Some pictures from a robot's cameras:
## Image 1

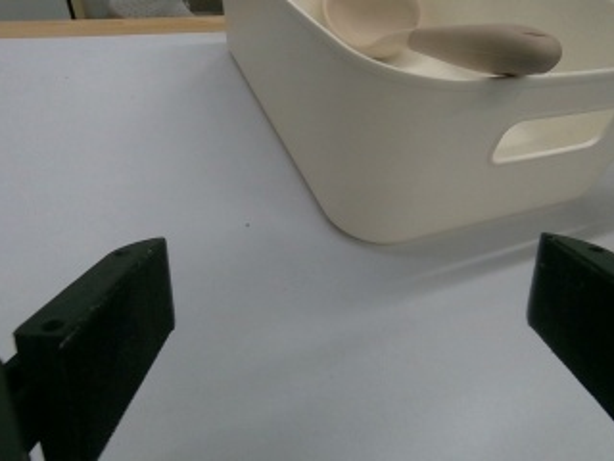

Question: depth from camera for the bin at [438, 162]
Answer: 171 mm.

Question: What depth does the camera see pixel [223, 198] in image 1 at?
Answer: 228 mm.

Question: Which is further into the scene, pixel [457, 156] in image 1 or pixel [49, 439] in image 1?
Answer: Pixel [457, 156] in image 1.

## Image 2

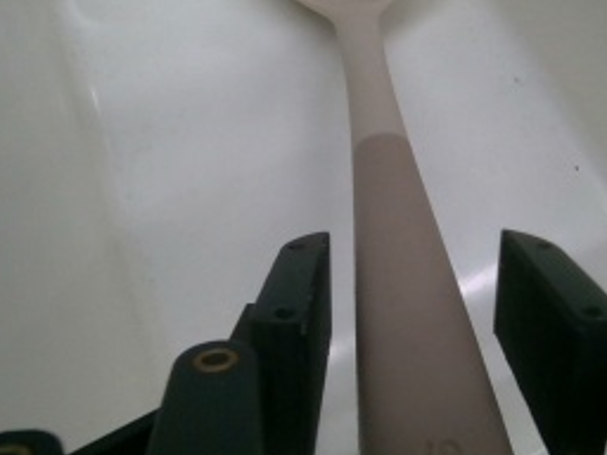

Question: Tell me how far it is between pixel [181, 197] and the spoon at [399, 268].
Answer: 126 mm.

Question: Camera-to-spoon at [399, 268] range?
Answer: 83 mm.

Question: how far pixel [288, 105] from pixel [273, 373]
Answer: 153 mm.

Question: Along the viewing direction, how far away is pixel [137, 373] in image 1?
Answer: 81 mm.

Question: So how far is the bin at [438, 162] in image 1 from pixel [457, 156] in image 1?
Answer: 9 mm.

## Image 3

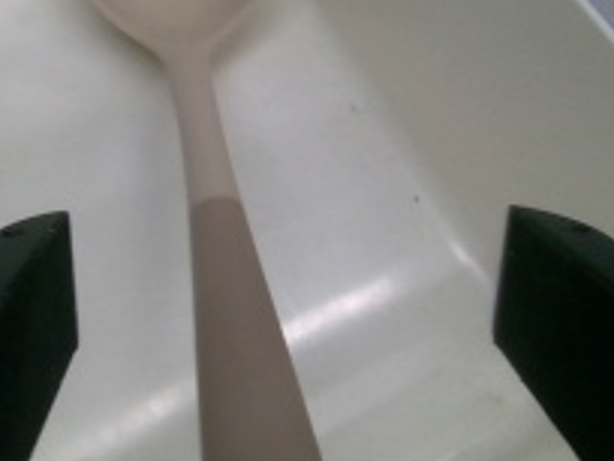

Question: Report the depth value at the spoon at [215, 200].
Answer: 163 mm.

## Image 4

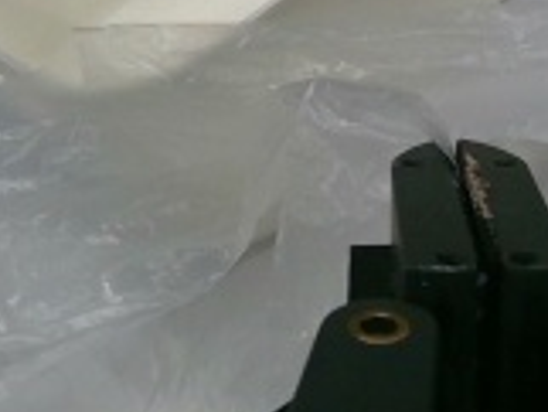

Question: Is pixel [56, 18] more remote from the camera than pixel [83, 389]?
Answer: Yep.

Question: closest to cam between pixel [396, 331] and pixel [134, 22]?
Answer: Pixel [396, 331].

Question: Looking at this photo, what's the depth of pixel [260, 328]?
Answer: 257 mm.

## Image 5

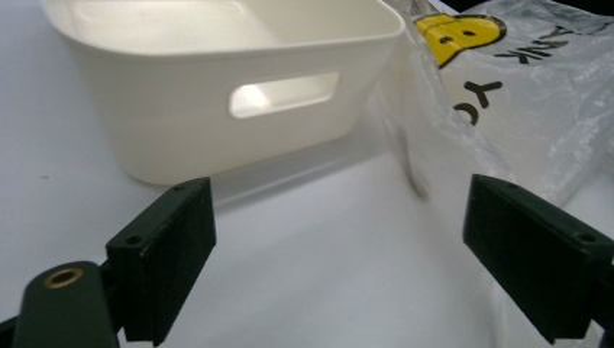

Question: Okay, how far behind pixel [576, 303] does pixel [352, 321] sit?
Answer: 102 mm.

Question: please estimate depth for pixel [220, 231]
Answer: 185 mm.

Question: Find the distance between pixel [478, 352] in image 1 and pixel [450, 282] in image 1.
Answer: 37 mm.

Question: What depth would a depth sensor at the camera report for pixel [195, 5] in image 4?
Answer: 385 mm.

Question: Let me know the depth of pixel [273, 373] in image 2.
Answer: 73 mm.

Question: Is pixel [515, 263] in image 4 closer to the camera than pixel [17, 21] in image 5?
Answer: Yep.

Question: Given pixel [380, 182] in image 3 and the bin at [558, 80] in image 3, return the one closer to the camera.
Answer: The bin at [558, 80] in image 3.

